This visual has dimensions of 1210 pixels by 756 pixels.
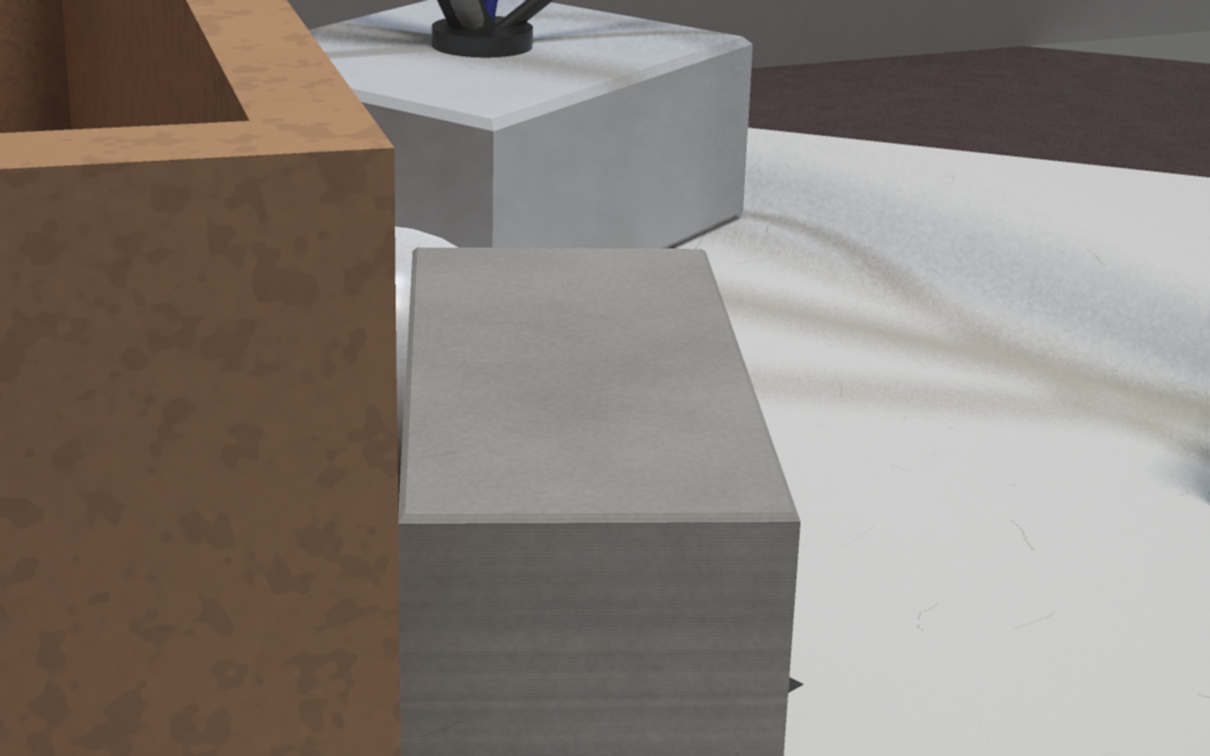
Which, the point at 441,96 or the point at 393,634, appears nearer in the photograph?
the point at 393,634

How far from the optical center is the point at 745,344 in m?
0.469

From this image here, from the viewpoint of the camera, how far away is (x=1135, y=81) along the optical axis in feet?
14.470

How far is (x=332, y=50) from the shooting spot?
50.9cm

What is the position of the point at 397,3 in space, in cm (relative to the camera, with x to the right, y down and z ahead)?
(-40.6, -73.4, 404.5)

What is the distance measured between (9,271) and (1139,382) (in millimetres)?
328

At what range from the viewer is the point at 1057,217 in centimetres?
56.4

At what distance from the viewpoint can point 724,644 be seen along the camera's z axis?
24.6 cm

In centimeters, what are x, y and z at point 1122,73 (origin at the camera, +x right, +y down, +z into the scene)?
(112.2, -66.1, 447.8)

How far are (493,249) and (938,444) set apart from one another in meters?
0.132

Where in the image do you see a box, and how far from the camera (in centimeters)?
(587, 512), 23.9 centimeters

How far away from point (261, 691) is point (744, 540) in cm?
6.8

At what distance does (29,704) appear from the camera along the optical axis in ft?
0.616

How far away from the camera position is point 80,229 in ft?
0.567

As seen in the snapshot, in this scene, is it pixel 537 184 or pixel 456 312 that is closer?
pixel 456 312

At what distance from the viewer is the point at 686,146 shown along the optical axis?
1.714ft

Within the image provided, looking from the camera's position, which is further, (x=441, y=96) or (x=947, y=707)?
(x=441, y=96)

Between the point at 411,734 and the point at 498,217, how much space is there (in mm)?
228
